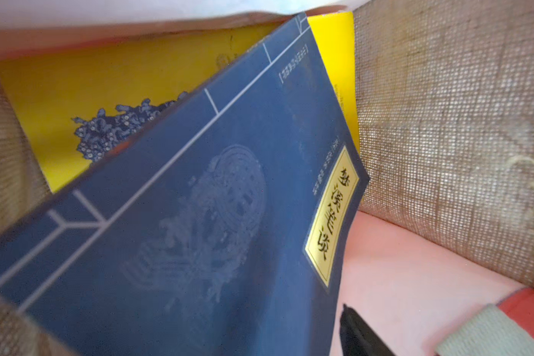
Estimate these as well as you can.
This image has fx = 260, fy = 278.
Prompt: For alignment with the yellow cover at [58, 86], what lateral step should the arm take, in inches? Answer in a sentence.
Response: The side offset from the fingertips to the yellow cover at [58, 86] works out to 3.6 inches to the left.

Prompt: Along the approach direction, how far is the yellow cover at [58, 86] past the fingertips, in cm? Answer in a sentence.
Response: The along-axis distance from the fingertips to the yellow cover at [58, 86] works out to 6.3 centimetres.

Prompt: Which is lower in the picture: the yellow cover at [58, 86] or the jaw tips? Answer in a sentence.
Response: The jaw tips are lower in the picture.

